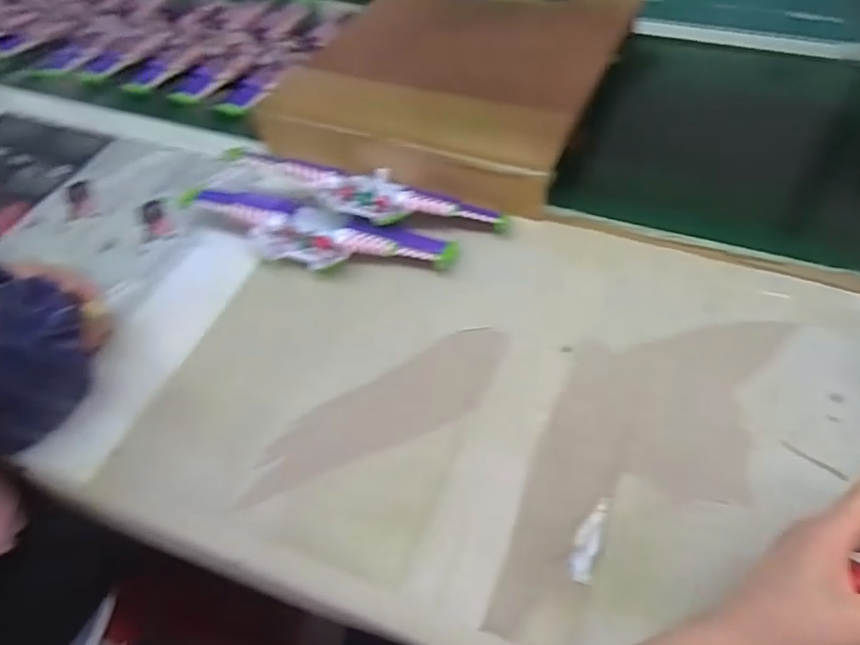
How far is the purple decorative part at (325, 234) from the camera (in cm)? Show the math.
Edge pixels: (196, 194), (455, 261)
Real size ≈ 27.3 cm
Apparent size = √((455 - 196)² + (261 - 194)²) = 268 px
Focal length ≈ 600 px
Distance from the camera = focal length · real size / apparent size = 600 · 27.3 / 268 = 61.1 cm
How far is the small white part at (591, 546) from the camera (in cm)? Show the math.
Edge pixels: (603, 497), (580, 583)
Real size ≈ 6.4 cm
Apparent size = √((603 - 580)² + (583 - 497)²) = 89 px
Distance from the camera = focal length · real size / apparent size = 600 · 6.4 / 89 = 43.1 cm
